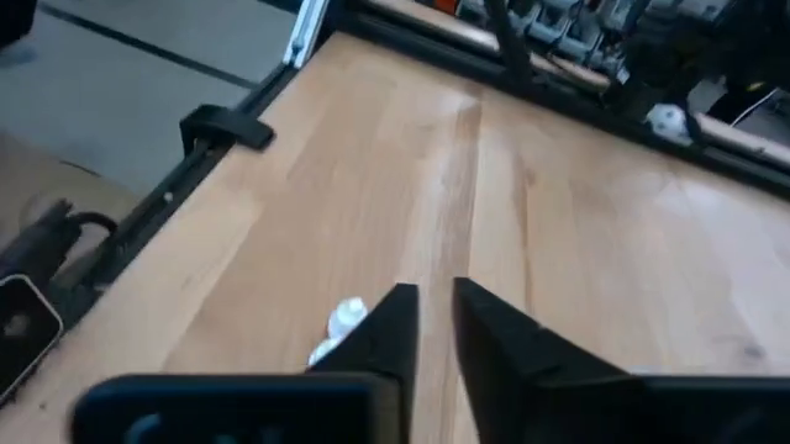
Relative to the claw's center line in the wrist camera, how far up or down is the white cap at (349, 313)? 43 millimetres down
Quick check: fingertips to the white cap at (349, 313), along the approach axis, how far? About 54 millimetres
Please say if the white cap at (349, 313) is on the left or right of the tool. Left
